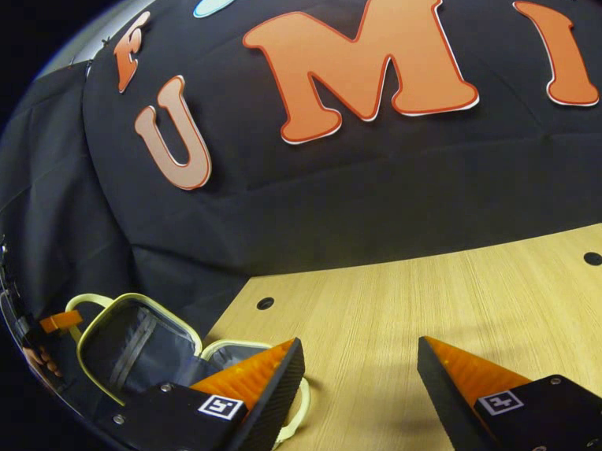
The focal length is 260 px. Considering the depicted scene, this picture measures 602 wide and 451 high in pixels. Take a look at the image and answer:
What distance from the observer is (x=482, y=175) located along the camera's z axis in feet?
1.23

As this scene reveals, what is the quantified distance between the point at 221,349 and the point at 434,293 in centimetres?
46.8

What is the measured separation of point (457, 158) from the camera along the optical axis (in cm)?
37.2

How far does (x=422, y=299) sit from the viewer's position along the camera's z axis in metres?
0.44

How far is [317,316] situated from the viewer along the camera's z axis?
1.740 ft

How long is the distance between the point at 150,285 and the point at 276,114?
28.85 inches

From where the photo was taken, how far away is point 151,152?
56.4 centimetres

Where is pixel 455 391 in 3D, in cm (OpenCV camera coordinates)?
(5.9, 7.9, 6.8)

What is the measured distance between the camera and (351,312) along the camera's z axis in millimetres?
499

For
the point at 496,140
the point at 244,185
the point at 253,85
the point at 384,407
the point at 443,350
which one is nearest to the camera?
the point at 443,350

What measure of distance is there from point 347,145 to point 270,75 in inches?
8.22

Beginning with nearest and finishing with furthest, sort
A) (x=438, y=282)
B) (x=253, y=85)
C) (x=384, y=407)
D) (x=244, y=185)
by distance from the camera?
1. (x=384, y=407)
2. (x=253, y=85)
3. (x=438, y=282)
4. (x=244, y=185)

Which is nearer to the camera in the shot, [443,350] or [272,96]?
[443,350]

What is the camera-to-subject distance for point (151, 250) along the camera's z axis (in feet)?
2.45

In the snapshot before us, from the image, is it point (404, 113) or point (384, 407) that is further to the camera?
point (404, 113)

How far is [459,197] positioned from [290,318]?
0.48 metres

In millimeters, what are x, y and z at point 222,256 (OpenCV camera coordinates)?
(-237, 100, 728)

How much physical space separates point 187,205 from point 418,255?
0.61 m

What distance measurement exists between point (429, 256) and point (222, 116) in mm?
583

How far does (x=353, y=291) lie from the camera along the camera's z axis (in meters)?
0.56

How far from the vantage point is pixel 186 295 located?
77.3cm

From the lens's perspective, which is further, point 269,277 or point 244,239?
point 269,277

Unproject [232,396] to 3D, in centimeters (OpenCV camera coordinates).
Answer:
(-3.5, 8.1, 8.3)
